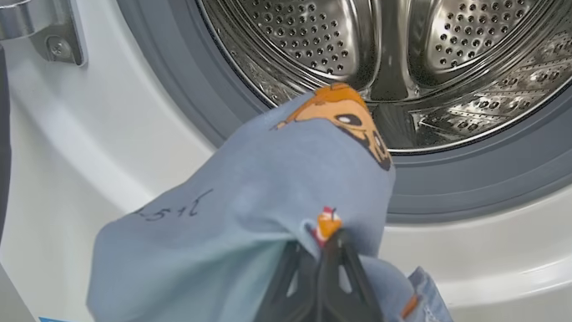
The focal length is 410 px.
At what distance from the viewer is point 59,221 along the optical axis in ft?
1.010

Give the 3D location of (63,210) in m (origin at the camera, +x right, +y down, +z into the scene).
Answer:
(-0.154, 0.035, 0.300)

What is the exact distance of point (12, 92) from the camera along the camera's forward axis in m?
0.253

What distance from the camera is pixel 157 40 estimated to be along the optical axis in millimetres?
233

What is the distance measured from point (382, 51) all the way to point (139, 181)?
1.243 ft

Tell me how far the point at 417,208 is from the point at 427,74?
1.091ft

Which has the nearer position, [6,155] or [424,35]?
[6,155]

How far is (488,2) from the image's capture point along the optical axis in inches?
19.86

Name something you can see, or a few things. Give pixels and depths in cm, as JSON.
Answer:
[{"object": "gasket", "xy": [548, 153], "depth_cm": 25.4}]

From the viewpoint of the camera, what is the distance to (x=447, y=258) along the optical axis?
312 mm

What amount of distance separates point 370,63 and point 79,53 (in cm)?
39.9

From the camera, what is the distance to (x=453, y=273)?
318 mm

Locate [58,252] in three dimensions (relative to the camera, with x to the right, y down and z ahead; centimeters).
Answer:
(-17.3, 7.0, 32.9)

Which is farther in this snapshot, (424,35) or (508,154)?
(424,35)

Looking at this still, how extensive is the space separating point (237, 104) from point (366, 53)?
339 mm

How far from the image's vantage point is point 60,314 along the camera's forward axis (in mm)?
388

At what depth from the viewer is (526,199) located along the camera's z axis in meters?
0.271

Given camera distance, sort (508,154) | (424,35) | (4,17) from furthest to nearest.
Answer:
(424,35) → (508,154) → (4,17)
